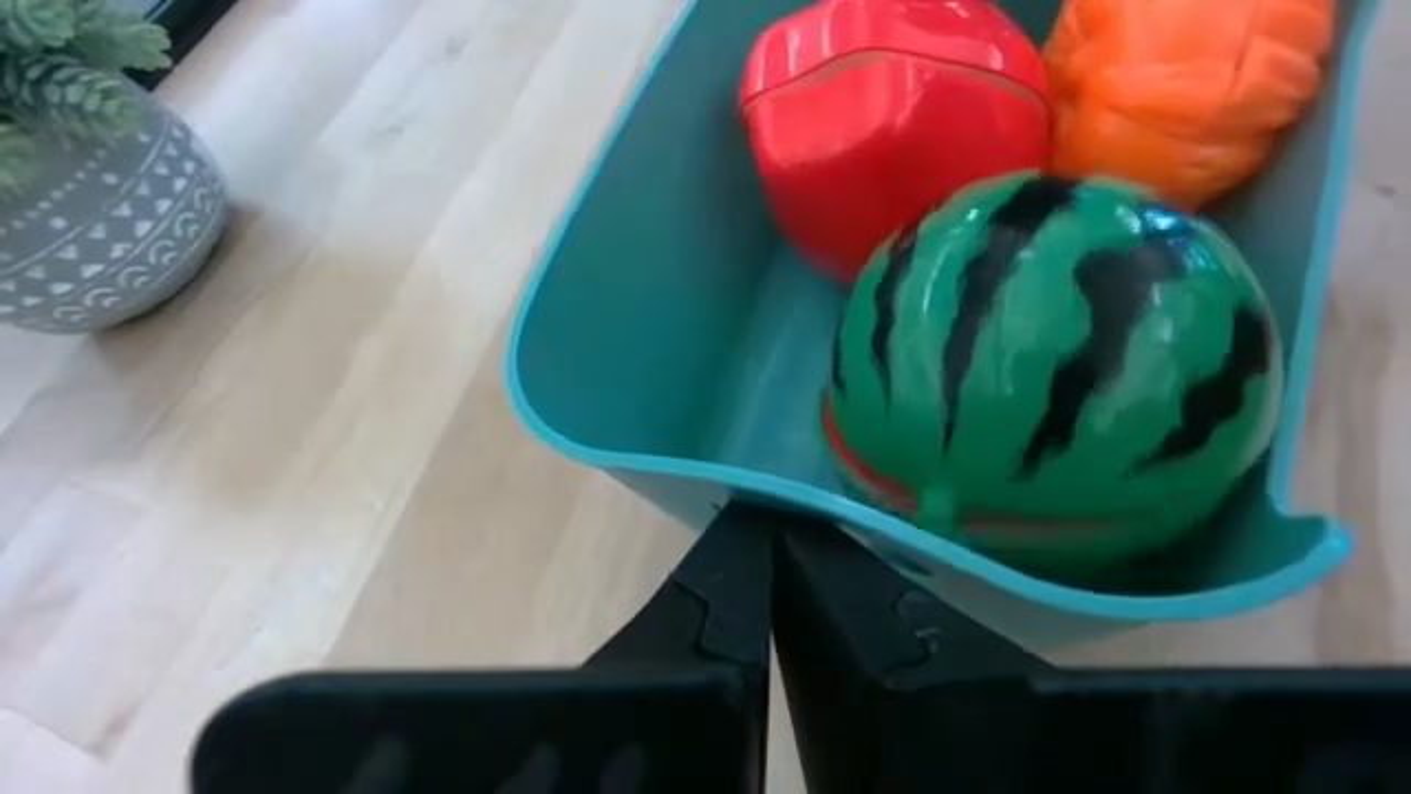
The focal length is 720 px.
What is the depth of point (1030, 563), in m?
0.101
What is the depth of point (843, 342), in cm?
11.2
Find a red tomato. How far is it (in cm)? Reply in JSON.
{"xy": [894, 109], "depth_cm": 12.7}
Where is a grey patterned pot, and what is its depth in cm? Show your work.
Position in the image: (111, 228)
Endpoints: (46, 151), (151, 307)
Size in pixels = √((151 − 46)² + (307 − 151)²) = 188 px
Real size ≈ 6.0 cm
Distance = focal length × real size / size in pixels = 720 × 6.0 / 188 = 23.0 cm
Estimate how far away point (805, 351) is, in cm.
16.6
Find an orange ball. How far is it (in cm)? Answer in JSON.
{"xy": [1182, 76], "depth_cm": 12.5}
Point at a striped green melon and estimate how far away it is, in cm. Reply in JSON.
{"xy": [1050, 406], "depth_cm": 9.1}
